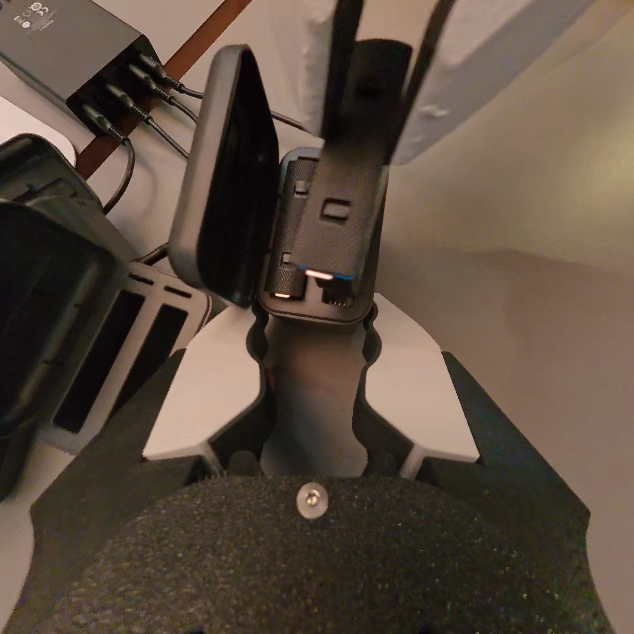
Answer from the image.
Along the viewing direction, how far away is the spot at pixel (26, 306) (mm)?
Estimated at 94 millimetres.
I need to know which is nearer the camera, the spot at pixel (469, 420) or the spot at pixel (55, 470).
The closer one is the spot at pixel (469, 420).
How far is the spot at pixel (537, 224) from the spot at pixel (234, 264) (mm)?
Around 179 millimetres.
Estimate the distance from the camera to the spot at pixel (537, 224). I need it in mm.
It's roughly 160 millimetres from the lens.
